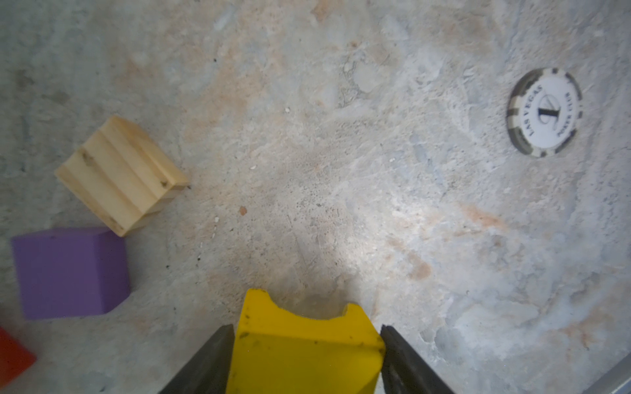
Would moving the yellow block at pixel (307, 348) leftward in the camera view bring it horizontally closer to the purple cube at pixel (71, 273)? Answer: yes
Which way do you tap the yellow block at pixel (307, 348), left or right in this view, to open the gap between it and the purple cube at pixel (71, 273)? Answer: right
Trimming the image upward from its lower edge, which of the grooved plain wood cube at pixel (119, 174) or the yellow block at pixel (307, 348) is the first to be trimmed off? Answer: the yellow block
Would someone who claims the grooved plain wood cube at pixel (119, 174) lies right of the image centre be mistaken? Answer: yes
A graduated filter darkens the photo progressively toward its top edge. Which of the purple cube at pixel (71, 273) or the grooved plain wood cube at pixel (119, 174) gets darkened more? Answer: the grooved plain wood cube
